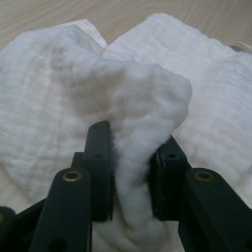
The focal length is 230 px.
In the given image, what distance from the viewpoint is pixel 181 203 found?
3.00 inches

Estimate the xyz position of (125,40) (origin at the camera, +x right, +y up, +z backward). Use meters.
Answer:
(-0.001, 0.051, -0.135)

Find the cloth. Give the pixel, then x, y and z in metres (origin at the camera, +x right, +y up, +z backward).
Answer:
[102, 100], at (-0.010, 0.011, -0.095)

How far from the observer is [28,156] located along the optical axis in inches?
3.64

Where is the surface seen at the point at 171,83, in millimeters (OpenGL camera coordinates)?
(16, 15, -82)

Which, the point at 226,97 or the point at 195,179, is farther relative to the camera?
the point at 226,97

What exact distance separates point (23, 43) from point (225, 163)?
4.19 inches

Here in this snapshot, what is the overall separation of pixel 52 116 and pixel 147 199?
5.3 centimetres

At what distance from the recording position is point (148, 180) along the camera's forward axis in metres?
0.09

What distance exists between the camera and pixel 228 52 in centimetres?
13.8

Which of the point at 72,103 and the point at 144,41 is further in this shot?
the point at 144,41

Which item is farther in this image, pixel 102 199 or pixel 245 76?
pixel 245 76

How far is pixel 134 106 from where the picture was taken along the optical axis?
0.287 feet

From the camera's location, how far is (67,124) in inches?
3.86

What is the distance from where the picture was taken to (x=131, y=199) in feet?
0.28

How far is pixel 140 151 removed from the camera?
0.08 meters

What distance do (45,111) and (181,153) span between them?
0.193ft

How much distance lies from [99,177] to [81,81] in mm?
41
